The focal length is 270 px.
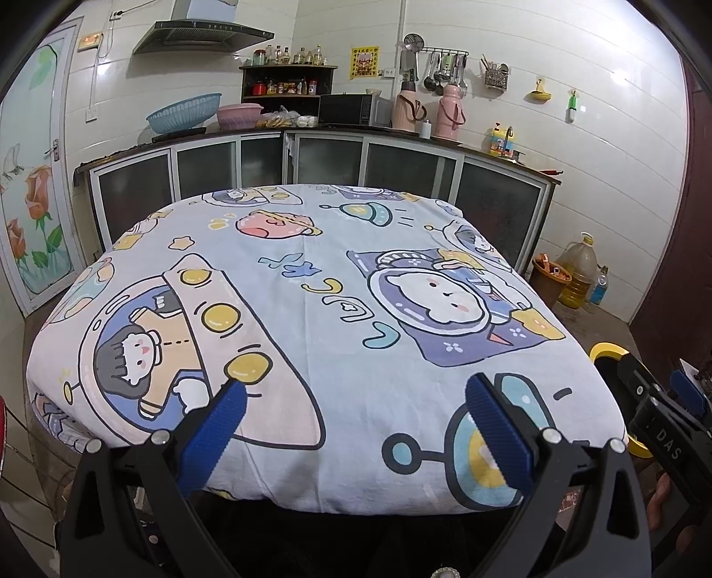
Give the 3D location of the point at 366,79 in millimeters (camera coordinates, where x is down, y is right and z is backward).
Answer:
(-1803, 84, -1666)

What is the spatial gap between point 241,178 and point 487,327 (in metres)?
1.83

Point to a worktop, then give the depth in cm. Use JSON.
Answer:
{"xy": [311, 311], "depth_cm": 30.5}

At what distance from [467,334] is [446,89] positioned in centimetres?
182.6

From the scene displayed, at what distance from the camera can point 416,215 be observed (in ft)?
2.14

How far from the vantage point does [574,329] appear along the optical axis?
4.137 feet

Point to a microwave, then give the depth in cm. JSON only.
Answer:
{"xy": [351, 109], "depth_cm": 155.6}

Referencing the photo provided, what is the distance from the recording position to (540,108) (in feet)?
3.79

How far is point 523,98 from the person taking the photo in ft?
3.89

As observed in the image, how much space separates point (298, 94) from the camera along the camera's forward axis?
1880 millimetres

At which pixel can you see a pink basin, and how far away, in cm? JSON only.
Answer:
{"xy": [240, 116], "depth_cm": 144.0}

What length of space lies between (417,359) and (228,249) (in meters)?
0.34

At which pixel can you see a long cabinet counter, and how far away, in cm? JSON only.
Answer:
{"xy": [337, 133], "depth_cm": 149.5}

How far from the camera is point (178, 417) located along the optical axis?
0.18 meters

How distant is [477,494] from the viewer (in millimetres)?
155

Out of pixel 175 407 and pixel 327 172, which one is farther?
pixel 327 172

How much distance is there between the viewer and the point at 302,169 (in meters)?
1.78

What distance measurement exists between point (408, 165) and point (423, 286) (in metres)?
1.26

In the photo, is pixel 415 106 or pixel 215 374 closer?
pixel 215 374

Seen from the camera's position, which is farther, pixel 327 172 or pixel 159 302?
pixel 327 172

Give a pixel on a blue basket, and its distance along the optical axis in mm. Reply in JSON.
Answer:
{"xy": [184, 111], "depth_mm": 1082}

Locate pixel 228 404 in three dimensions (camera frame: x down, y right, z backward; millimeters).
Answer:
(38, -48, -90)
